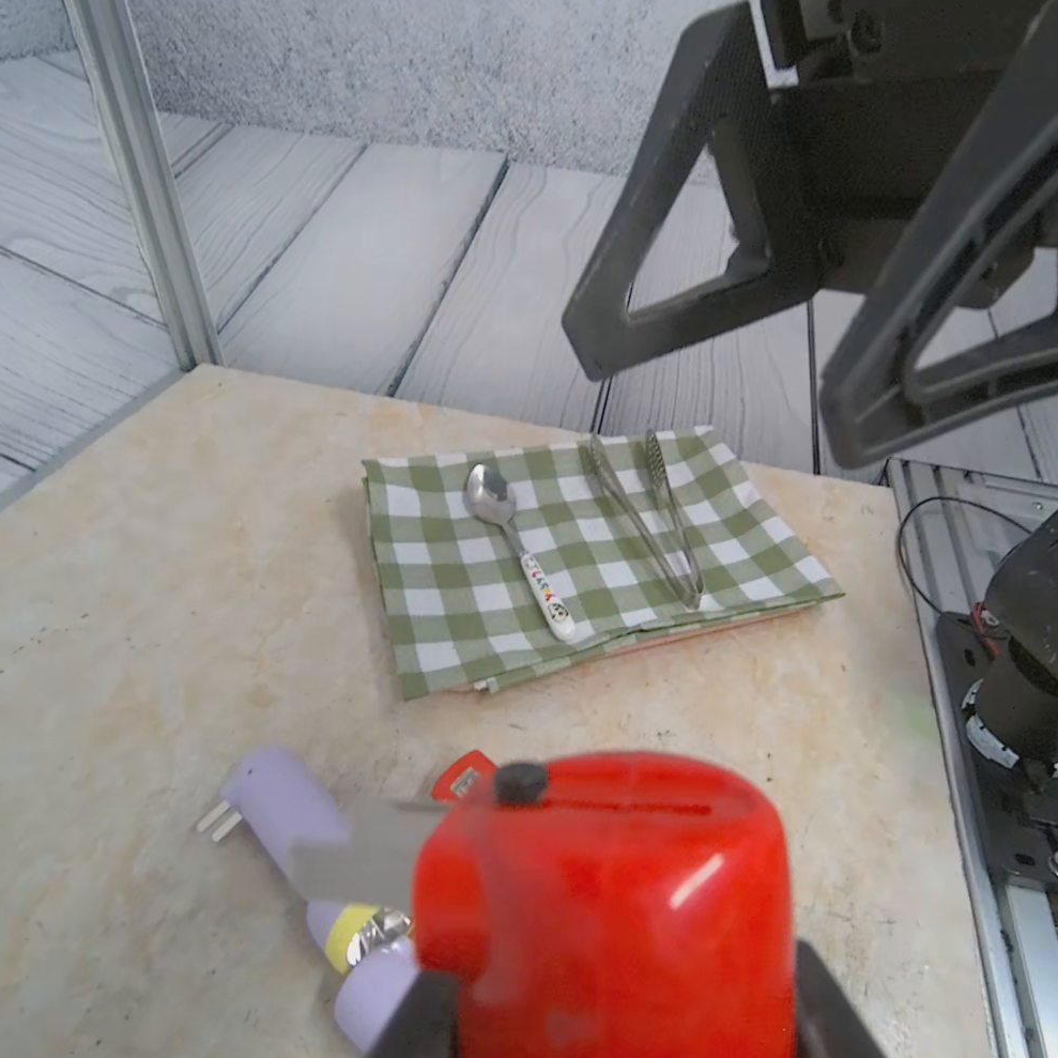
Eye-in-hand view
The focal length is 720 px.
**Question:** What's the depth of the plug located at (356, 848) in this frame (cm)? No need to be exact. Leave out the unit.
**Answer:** 33

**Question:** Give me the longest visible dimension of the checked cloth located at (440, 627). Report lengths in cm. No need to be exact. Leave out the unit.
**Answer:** 31

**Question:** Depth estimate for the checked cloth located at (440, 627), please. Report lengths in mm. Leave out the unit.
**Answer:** 461

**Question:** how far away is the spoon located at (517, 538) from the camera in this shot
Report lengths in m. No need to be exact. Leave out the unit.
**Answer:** 0.53

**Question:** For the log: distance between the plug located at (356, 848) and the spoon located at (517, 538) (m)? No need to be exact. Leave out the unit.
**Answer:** 0.24

